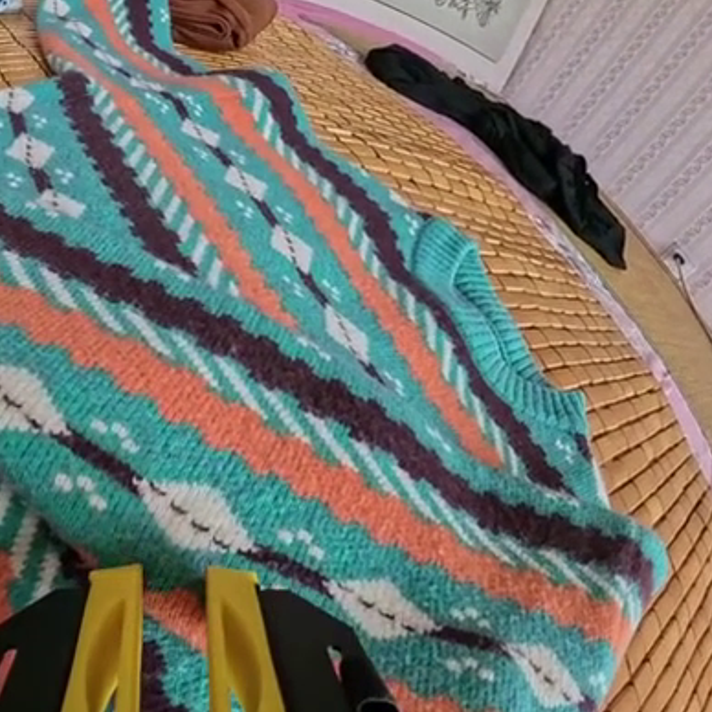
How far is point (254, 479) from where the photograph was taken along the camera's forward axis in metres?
0.222

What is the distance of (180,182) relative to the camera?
37.8 cm

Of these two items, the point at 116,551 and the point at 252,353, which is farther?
the point at 252,353

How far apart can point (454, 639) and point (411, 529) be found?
0.198 ft

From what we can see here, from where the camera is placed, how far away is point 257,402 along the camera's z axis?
0.828 ft

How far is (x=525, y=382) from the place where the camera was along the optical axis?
45.4cm

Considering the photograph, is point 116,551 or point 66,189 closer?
point 116,551

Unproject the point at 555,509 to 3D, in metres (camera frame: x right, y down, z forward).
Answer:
(0.128, 0.084, 0.314)

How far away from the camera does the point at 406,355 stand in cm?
38.7

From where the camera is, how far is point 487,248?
0.660 meters

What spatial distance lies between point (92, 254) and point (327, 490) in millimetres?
176

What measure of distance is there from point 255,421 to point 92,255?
0.128 m

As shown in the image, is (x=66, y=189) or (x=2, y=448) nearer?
(x=2, y=448)

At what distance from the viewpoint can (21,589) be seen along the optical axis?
144 mm

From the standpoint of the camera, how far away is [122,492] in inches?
7.13

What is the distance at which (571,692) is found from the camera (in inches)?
8.37

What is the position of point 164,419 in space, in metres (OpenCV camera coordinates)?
(-0.082, 0.025, 0.214)

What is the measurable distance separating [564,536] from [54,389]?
29.0 cm

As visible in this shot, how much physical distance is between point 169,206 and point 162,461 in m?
0.216

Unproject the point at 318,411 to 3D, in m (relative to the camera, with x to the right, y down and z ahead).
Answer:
(-0.019, 0.028, 0.269)

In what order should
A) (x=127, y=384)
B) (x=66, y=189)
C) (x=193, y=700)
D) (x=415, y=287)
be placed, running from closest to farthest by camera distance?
1. (x=193, y=700)
2. (x=127, y=384)
3. (x=66, y=189)
4. (x=415, y=287)

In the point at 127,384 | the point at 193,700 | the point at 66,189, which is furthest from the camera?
the point at 66,189
